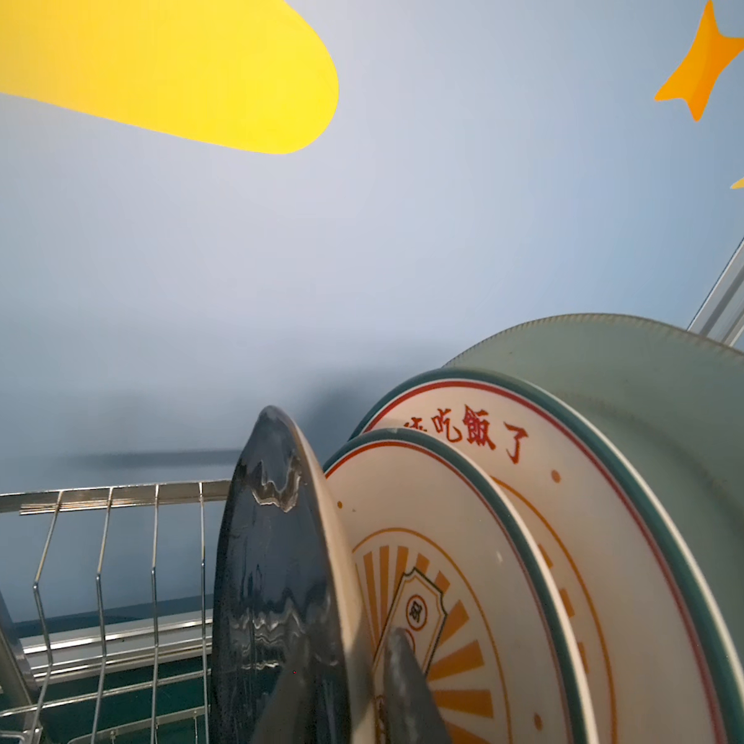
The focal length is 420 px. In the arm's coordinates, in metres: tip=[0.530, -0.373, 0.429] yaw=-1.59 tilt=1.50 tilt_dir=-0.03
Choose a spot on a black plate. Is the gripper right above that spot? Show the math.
Black plate: pixel (276, 612)
Where the gripper would land: (343, 654)
Gap right in the picture: about -0.014 m
Gap up in the picture: about 0.026 m
Picture right, in the arm's axes = (cos(yaw), sin(yaw)) = (cos(-1.59), sin(-1.59)) = (-0.019, -1.000)
Picture up, in the arm's axes = (-sin(yaw), cos(yaw)) = (1.000, -0.019)
Move = gap right * picture right + gap up * picture up = -0.014 * (-0.019, -1.000) + 0.026 * (1.000, -0.019) = (0.026, 0.014) m
Target = tip + move = (0.530, -0.373) + (0.026, 0.014) = (0.556, -0.359) m
Length of the move = sqrt(0.026^2 + 0.014^2) = 0.030 m
Lined up (within 0.02 m)? 0.030 >= 0.02, so no
